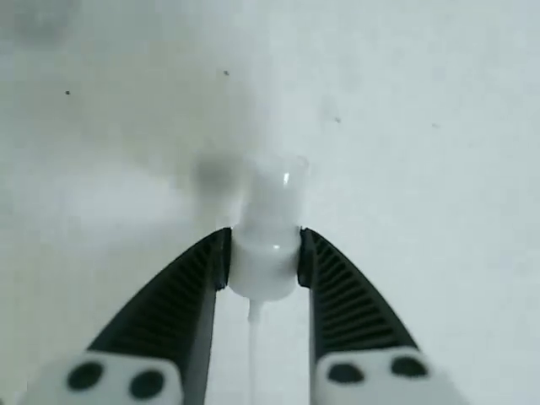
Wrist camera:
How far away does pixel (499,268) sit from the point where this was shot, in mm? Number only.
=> 190
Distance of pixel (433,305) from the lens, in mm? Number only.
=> 193
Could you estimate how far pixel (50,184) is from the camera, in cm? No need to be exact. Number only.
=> 15
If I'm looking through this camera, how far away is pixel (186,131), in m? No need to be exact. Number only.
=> 0.15
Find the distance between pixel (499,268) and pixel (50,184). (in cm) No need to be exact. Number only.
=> 21
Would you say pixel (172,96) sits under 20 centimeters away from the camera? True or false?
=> true
